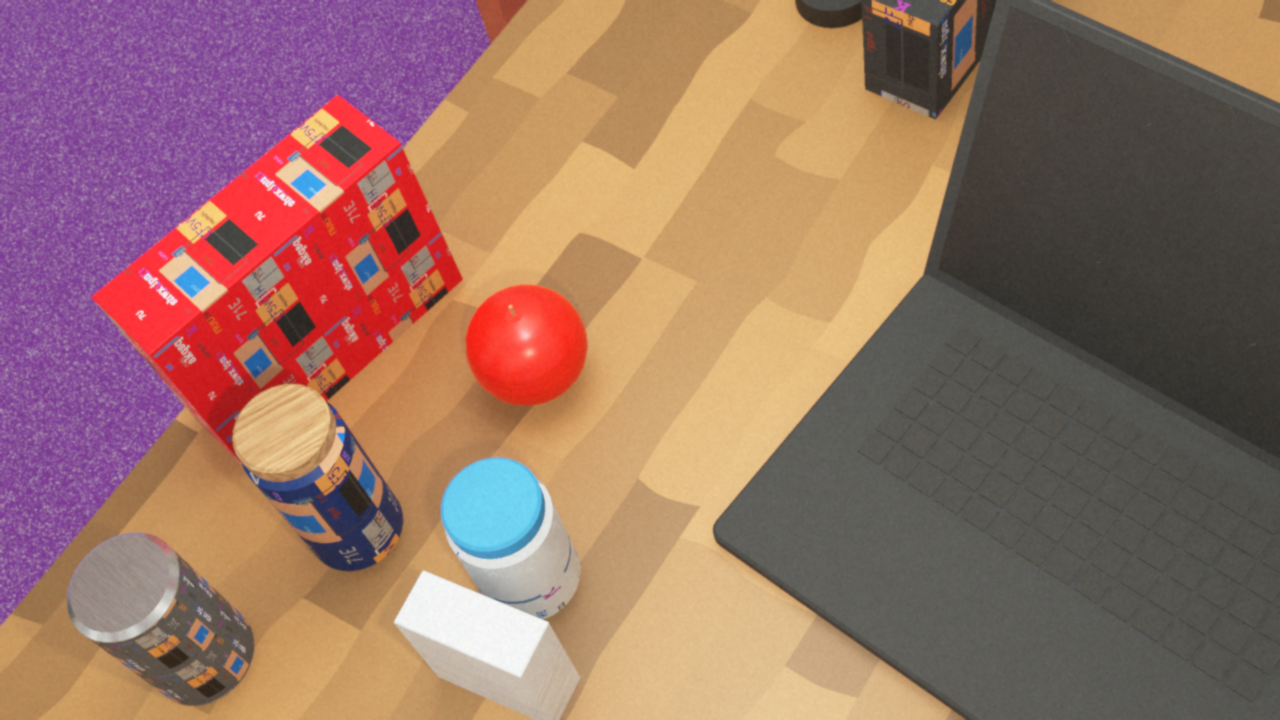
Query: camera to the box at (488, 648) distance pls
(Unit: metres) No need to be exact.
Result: 0.81m.
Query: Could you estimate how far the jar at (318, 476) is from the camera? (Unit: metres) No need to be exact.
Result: 0.85m.
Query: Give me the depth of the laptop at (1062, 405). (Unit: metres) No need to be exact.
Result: 0.92m.
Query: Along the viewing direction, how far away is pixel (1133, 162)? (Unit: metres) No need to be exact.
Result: 0.84m.
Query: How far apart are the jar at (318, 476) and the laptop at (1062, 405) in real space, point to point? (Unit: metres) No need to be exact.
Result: 0.45m.
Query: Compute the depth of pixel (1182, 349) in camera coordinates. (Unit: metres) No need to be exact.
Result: 0.88m.
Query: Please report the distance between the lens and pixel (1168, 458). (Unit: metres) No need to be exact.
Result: 0.89m.
